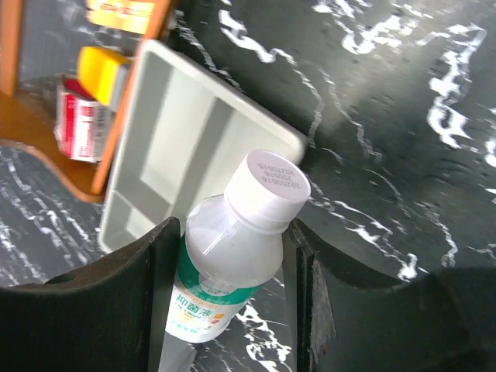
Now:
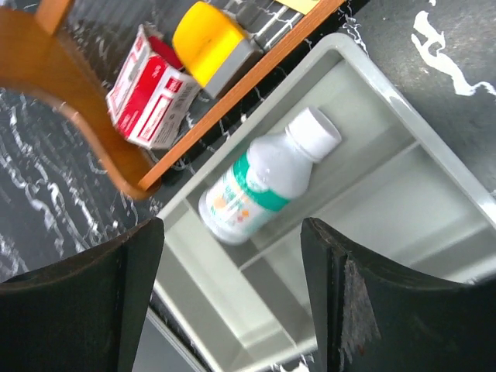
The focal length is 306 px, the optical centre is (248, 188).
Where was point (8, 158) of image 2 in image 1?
[18, 199]
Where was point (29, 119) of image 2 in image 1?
[21, 165]
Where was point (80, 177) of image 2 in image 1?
[66, 199]
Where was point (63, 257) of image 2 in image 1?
[73, 268]
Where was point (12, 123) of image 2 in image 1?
[12, 171]
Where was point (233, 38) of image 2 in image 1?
[110, 66]
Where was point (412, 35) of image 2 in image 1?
[221, 28]
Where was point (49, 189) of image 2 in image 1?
[48, 215]
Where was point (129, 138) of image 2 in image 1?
[74, 158]
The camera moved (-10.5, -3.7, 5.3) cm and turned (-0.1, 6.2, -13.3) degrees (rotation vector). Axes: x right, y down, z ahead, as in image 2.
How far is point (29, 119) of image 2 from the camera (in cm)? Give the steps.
Same point in image 1: (21, 165)
Lens distortion: small
Corrected for the turn = (21, 165) rotated by (0.1, -6.2, 13.3) degrees = (-22, 102)
Shift in x = -22 - 29 = -51 px
Pixels from centre = -22 - 248 = -270 px
Depth = (focal length * move right - pixels from centre * move ahead) / shift = (306 * (-10.5) - (-270) * 5.3) / (-51) = (-3213 - (-1431)) / (-51) = -1782 / (-51) = 34.9 cm
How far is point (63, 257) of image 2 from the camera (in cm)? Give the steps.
Same point in image 1: (73, 268)
Lens distortion: small
Corrected for the turn = (73, 268) rotated by (0.1, -6.2, 13.3) degrees = (11, 224)
Shift in x = 11 - 63 = -52 px
Pixels from centre = 11 - 248 = -237 px
Depth = (focal length * move right - pixels from centre * move ahead) / shift = (306 * (-10.5) - (-237) * 5.3) / (-52) = (-3213 - (-1256.1)) / (-52) = -1956.9 / (-52) = 37.6 cm
